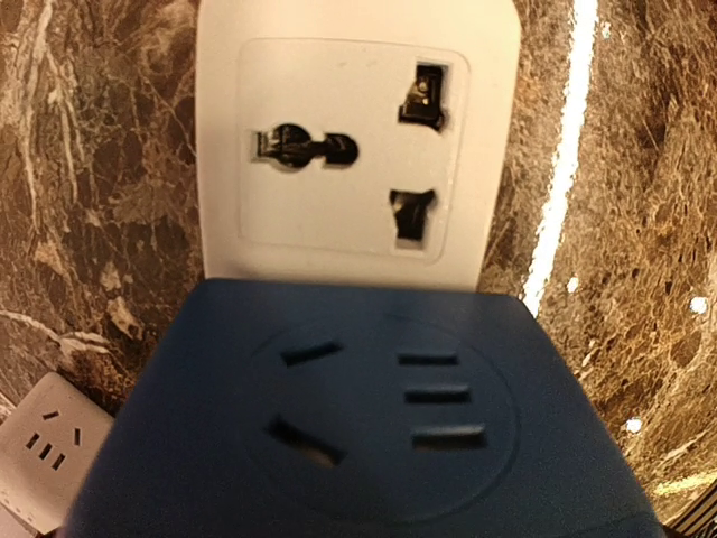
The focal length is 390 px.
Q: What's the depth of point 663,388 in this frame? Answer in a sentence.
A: Its depth is about 110 mm.
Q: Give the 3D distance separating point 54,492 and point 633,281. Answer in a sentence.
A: The distance is about 205 mm.
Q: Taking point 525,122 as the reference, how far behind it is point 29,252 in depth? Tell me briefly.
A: by 28 mm
